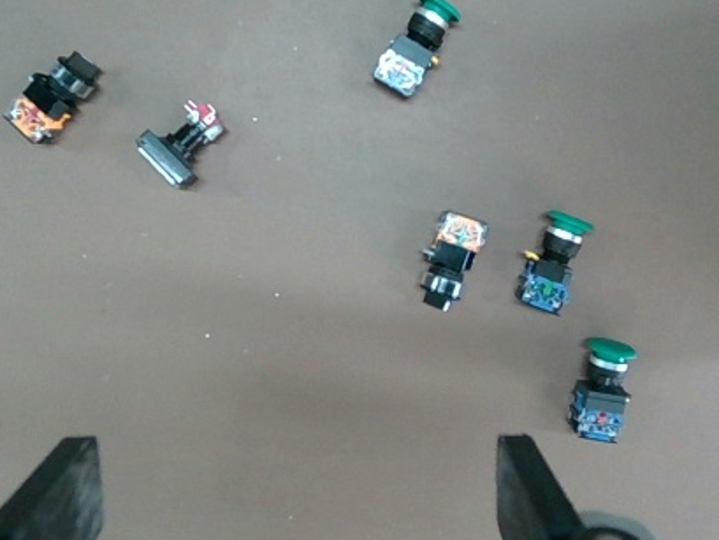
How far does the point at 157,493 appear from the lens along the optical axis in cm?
58.3

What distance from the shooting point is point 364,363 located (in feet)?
1.87

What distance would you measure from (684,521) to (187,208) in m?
0.49

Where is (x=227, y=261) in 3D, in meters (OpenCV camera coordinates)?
(-0.108, -0.008, 0.557)

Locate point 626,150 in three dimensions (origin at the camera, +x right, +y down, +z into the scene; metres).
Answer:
(0.216, -0.097, 0.548)

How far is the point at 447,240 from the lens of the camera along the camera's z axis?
539 millimetres

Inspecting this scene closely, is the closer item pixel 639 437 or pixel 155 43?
pixel 155 43

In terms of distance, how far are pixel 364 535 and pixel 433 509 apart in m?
0.06

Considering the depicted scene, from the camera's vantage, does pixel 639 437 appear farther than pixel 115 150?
Yes

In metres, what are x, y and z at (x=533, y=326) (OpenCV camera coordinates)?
(0.142, 0.045, 0.567)

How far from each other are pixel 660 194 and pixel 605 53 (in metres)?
0.12

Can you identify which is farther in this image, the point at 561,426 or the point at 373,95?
the point at 561,426

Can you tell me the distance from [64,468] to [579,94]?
50.3 cm

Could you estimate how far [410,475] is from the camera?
0.58 metres

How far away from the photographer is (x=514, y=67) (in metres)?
0.54

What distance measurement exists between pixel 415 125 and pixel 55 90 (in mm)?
285

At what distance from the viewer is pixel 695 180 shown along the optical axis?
55.2 centimetres

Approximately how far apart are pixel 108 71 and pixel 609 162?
413 mm

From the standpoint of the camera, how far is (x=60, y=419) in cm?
57.4

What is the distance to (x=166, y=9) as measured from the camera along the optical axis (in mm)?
529

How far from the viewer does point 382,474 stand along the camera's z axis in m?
0.58
